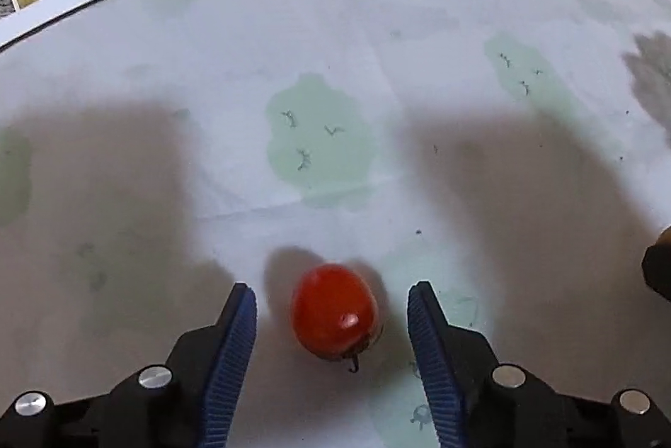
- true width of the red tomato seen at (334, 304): 3 centimetres
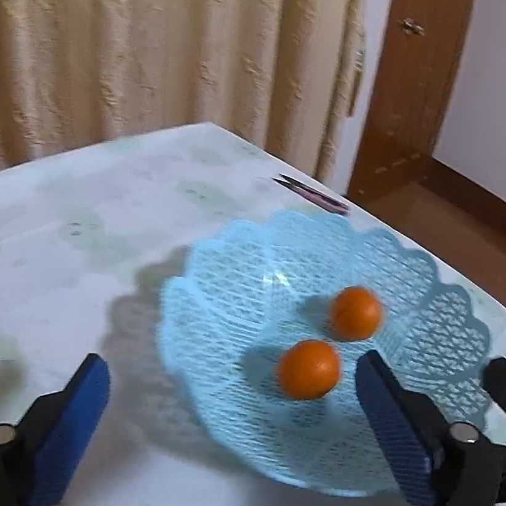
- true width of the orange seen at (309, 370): 4 centimetres
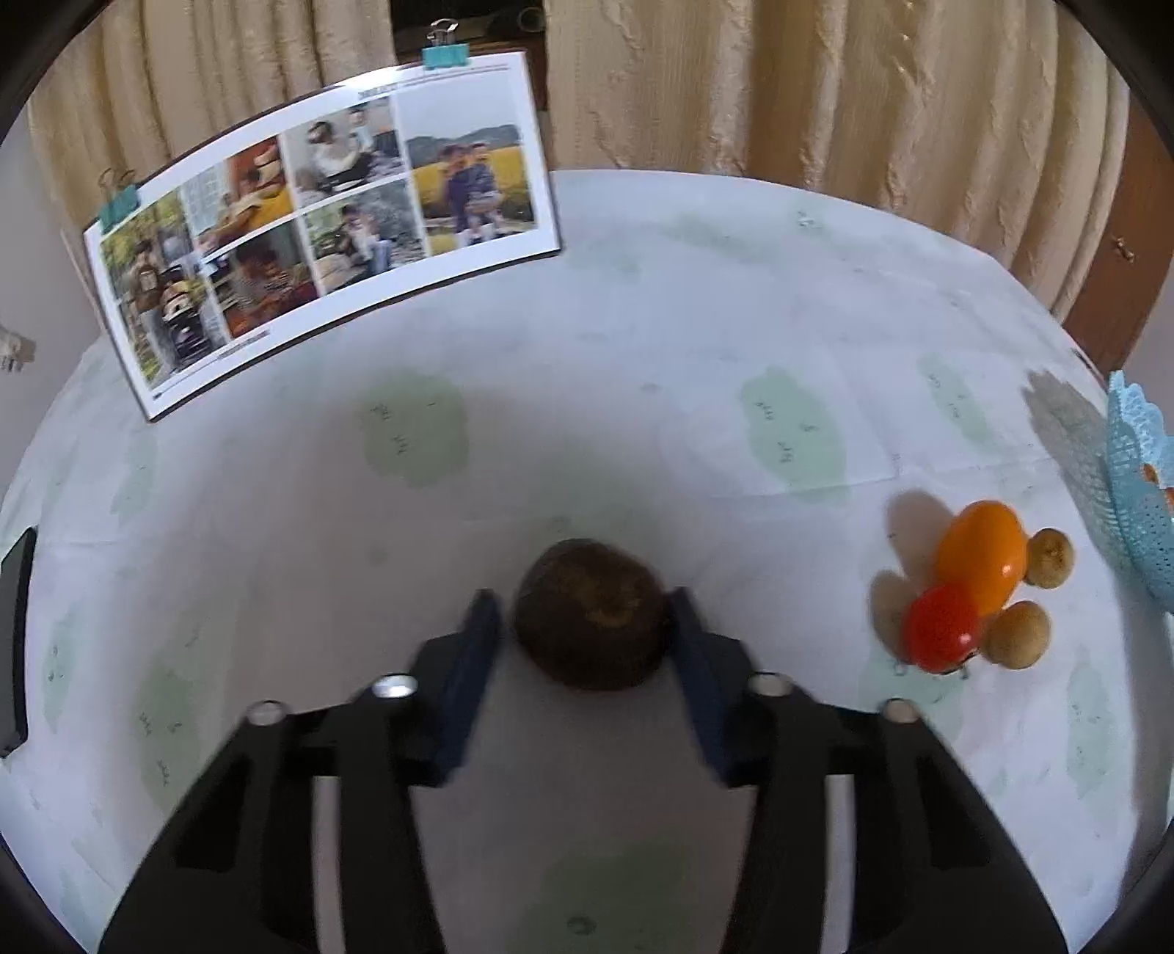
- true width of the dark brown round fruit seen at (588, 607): 4 centimetres
